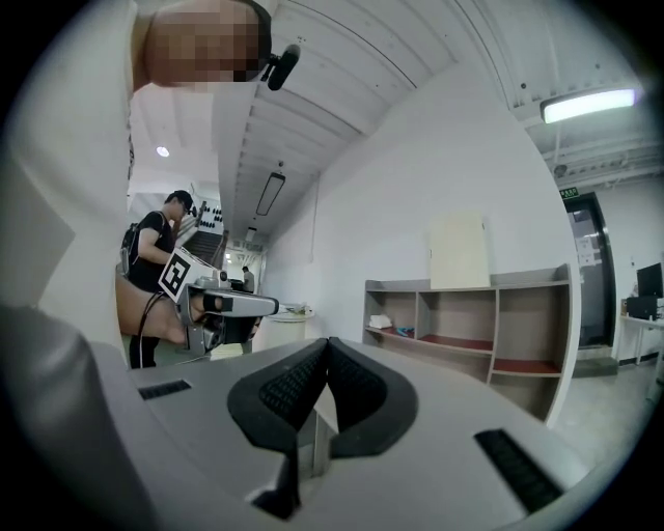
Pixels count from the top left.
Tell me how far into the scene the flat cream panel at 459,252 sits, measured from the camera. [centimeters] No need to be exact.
~53 centimeters
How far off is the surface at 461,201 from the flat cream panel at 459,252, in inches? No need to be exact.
~11 inches
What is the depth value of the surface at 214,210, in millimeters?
~5410 millimeters
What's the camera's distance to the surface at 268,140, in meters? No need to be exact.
~1.60 meters
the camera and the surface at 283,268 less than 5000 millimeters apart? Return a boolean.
True
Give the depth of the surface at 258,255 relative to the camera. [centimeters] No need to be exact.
~512 centimeters
